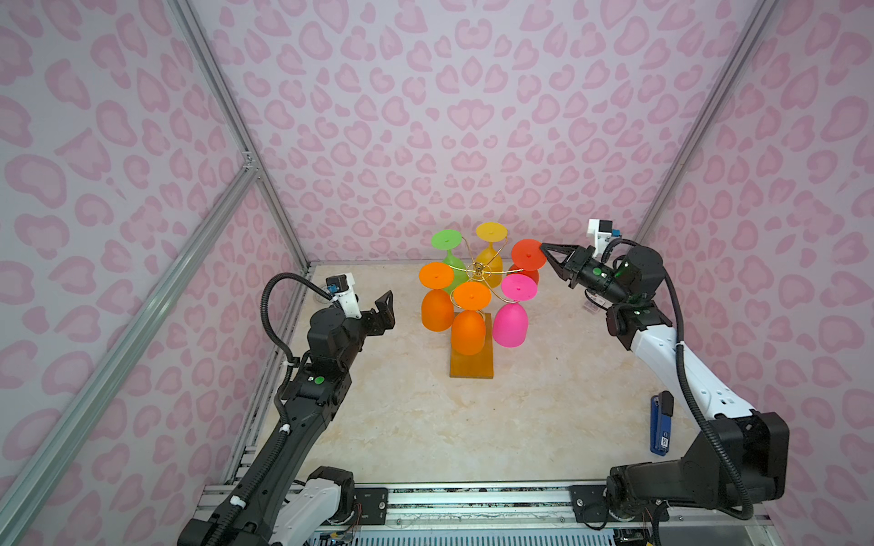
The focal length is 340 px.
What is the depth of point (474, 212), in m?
1.111
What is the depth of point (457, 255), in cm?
125.3
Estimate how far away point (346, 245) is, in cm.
120.9
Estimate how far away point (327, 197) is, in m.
1.061
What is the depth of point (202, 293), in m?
0.785
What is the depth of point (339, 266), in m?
1.221
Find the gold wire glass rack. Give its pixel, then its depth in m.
(461, 366), 0.947 m
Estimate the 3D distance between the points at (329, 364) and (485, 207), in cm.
72.6
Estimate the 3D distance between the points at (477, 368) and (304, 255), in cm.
74.6
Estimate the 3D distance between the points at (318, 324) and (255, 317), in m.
0.547
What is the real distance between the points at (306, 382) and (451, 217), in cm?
73.0
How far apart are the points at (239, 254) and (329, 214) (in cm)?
30.1
